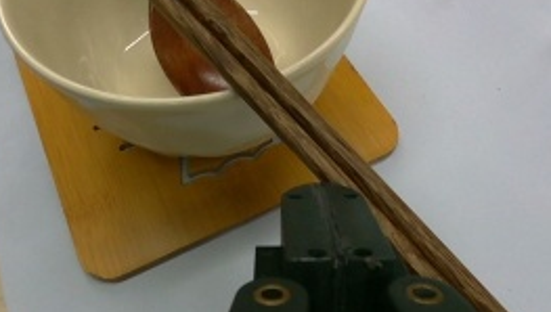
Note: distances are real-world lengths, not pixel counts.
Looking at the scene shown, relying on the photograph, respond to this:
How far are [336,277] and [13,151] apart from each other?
174mm

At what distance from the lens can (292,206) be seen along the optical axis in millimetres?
98

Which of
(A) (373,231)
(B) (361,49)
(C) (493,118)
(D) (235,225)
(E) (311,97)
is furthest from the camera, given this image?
(B) (361,49)

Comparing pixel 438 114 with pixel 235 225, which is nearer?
pixel 235 225

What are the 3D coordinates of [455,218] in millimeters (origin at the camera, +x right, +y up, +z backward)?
(72, -25, -178)

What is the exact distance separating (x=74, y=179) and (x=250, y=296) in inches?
5.53

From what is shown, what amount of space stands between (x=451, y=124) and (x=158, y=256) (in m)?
0.136

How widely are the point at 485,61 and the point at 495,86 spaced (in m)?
0.015

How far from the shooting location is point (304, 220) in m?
0.091

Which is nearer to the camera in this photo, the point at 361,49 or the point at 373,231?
the point at 373,231

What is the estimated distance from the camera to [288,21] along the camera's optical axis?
0.205 meters

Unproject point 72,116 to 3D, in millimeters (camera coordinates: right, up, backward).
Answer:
(-89, 17, -203)

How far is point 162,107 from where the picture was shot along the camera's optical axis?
0.403 ft

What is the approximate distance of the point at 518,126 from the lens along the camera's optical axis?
20.0 centimetres

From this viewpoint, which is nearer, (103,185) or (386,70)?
(103,185)

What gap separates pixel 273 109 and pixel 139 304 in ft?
0.326

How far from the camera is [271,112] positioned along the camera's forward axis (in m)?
0.105

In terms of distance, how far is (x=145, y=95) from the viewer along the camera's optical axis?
19.7 centimetres

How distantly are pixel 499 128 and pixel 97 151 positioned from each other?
0.174 m

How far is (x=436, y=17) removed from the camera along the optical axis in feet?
0.771

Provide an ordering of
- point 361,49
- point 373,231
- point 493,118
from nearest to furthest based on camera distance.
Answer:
point 373,231 < point 493,118 < point 361,49

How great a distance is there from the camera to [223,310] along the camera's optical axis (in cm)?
16.1

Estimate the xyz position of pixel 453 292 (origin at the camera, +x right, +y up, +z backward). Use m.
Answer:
(0.028, -0.021, -0.070)
